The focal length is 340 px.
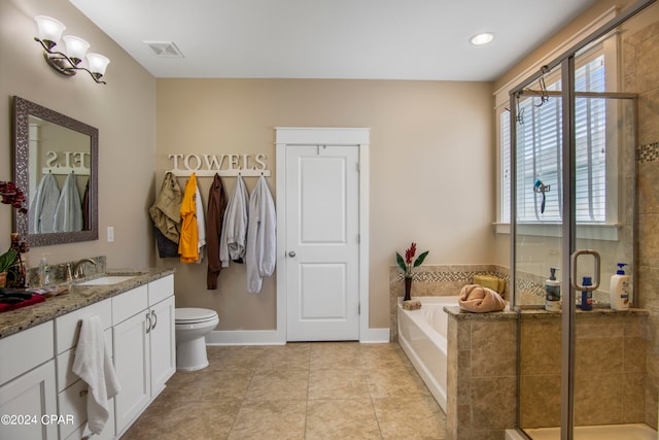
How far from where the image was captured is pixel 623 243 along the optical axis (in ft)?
4.99

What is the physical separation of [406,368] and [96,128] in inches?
115

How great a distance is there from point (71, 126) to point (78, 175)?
1.01ft

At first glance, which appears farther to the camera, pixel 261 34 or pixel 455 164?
pixel 455 164

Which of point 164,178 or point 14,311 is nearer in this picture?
point 14,311

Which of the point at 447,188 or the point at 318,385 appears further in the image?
the point at 447,188

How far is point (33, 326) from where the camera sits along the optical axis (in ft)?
4.05

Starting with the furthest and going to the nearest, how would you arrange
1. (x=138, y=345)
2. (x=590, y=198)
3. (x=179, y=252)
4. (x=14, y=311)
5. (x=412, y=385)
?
1. (x=179, y=252)
2. (x=412, y=385)
3. (x=138, y=345)
4. (x=590, y=198)
5. (x=14, y=311)

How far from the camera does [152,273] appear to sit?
2258mm

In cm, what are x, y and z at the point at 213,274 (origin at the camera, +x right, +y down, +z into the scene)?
(-107, 51, 319)

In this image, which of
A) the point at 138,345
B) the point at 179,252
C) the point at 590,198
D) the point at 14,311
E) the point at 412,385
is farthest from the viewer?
the point at 179,252

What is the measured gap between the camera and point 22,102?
70.3 inches

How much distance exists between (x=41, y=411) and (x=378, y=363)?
2230 mm

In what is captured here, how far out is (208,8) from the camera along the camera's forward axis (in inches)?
87.7

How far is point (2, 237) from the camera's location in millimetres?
1691

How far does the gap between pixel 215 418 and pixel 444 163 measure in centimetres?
286

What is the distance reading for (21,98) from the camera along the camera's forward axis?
1788 mm

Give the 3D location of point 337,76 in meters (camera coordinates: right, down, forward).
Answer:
(0.07, -1.36, 3.27)

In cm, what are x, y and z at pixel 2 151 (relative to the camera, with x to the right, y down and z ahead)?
(-162, -34, 170)

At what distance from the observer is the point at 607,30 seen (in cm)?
139

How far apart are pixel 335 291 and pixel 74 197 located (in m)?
2.20

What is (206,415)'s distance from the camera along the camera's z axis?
2133mm

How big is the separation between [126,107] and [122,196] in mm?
725
